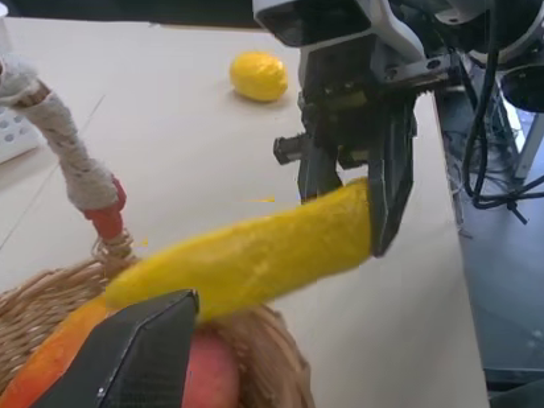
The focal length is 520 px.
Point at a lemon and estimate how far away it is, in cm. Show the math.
Pixel: (256, 73)
Opposite edges: (230, 76), (285, 76)
Size in pixels = 285 - 230 = 55 px
True size: about 6.3 cm
Depth = focal length * true size / size in pixels = 520 * 6.3 / 55 = 59.6 cm
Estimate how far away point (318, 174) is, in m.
0.26
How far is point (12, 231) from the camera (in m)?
0.47
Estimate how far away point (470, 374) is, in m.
0.38
